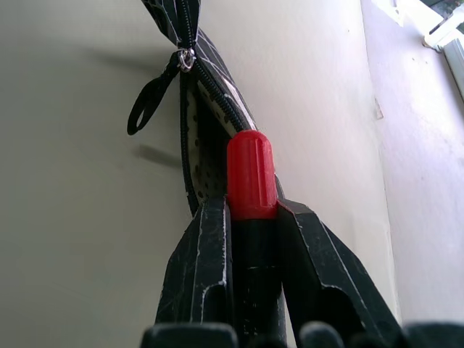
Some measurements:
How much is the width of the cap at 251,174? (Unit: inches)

0.6 in, roughly.

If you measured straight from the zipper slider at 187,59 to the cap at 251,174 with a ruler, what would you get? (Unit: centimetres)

It's about 6.5 cm.

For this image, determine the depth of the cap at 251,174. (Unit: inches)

Looks like 3.7 in.

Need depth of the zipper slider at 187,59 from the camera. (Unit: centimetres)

Approximately 12.5 cm.

